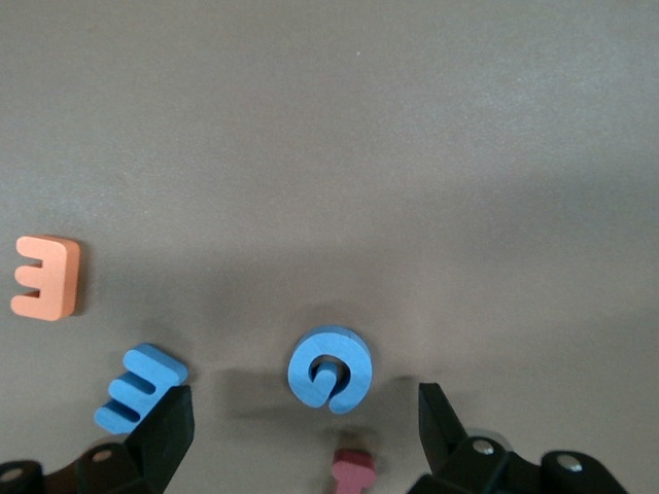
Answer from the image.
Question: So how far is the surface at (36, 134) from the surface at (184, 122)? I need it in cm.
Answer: About 6 cm apart.

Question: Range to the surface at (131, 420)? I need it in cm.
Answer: Roughly 16 cm from the viewpoint.

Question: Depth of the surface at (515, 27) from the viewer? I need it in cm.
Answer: The depth is 14 cm.

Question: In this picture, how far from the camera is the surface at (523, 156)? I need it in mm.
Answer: Depth: 145 mm.

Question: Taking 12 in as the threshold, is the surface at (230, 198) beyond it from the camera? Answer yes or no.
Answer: No

